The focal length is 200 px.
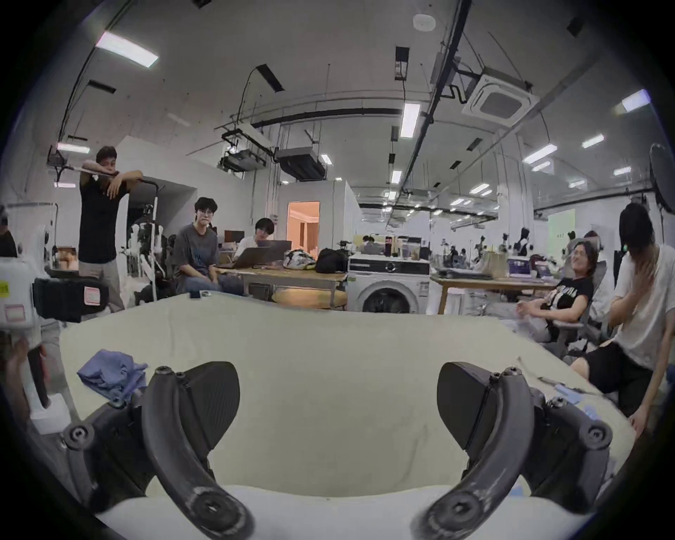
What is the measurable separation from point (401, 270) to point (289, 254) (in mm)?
822

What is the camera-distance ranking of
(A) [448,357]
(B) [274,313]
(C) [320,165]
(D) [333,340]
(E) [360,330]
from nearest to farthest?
1. (A) [448,357]
2. (D) [333,340]
3. (E) [360,330]
4. (B) [274,313]
5. (C) [320,165]

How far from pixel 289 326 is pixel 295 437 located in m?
0.573

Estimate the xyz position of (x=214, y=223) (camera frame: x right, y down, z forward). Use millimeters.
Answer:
(-3323, -1265, 4688)

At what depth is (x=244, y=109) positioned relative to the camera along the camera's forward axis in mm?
3987

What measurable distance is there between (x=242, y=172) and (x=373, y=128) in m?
4.690

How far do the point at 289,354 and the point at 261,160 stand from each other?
20.714ft

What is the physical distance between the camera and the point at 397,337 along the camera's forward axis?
765 mm

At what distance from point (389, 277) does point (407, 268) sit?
145 mm

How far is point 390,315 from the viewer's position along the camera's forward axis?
1.054 meters

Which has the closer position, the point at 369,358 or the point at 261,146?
the point at 369,358

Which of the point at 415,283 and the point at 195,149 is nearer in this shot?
the point at 415,283

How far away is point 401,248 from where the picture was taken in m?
1.446

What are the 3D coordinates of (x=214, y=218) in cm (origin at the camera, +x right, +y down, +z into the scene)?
(-334.0, -140.7, 465.3)

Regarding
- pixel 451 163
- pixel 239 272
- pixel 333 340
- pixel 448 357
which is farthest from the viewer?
pixel 451 163

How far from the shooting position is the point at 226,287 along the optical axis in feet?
5.167

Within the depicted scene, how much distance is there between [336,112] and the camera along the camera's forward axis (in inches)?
126.22

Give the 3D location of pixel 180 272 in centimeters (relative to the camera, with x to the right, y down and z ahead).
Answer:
(-136.9, 2.3, 140.3)

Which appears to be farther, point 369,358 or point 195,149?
point 195,149

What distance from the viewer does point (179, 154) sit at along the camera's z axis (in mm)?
3300

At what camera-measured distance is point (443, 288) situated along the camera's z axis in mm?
1304

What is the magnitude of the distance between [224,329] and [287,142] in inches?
268.98

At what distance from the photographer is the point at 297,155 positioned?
4706 mm
